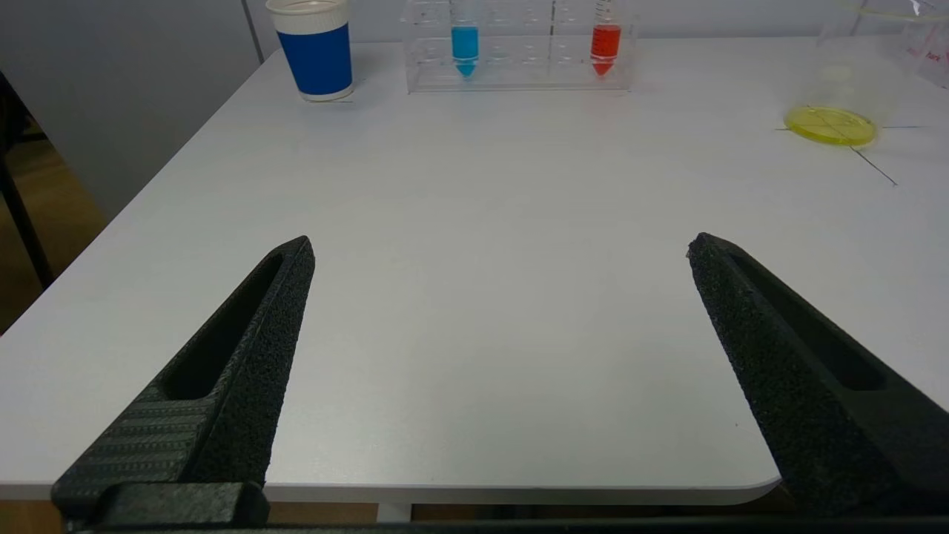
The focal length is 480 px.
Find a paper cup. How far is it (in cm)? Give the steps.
Location: (328, 71)
Endpoints: (284, 51), (349, 47)
Size in pixels = √((349 - 284)² + (51 - 47)²) = 65 px
Real size ≈ 6.6 cm
Distance = focal length × real size / size in pixels = 480 × 6.6 / 65 = 48.7 cm
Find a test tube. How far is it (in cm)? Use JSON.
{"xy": [465, 27], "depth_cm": 49.6}
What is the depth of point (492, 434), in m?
0.232
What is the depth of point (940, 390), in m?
0.244
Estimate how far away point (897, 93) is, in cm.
41.6
